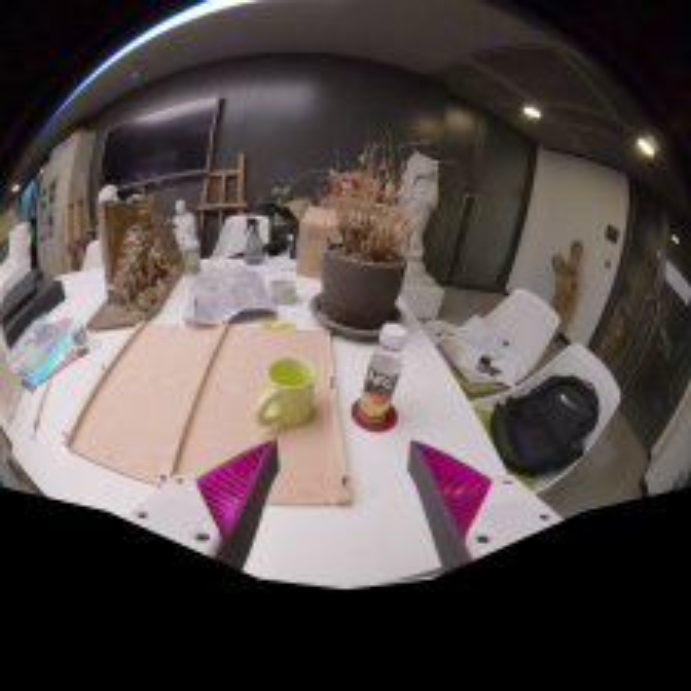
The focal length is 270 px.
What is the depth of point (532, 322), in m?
1.142
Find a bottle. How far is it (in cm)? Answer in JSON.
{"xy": [384, 368], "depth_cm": 40.8}
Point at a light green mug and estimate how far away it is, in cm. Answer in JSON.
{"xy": [291, 393], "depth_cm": 40.0}
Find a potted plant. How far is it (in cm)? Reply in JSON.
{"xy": [362, 276], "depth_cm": 62.7}
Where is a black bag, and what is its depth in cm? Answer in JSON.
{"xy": [544, 430], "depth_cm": 69.7}
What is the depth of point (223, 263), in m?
1.050
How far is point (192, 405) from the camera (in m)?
0.427
